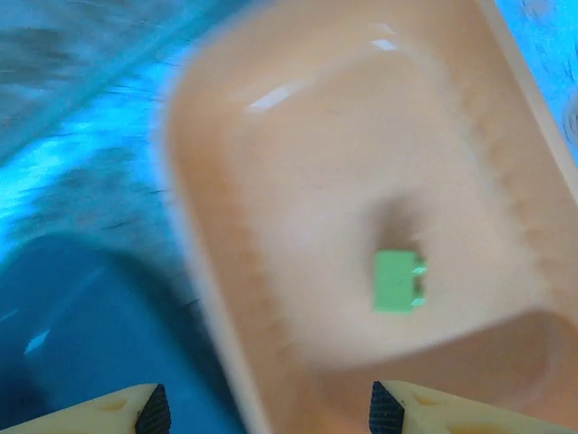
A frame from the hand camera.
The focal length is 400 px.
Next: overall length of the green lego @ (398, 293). ~0.031 metres
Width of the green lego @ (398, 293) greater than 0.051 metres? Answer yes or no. No
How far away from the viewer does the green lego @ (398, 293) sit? ~0.202 metres
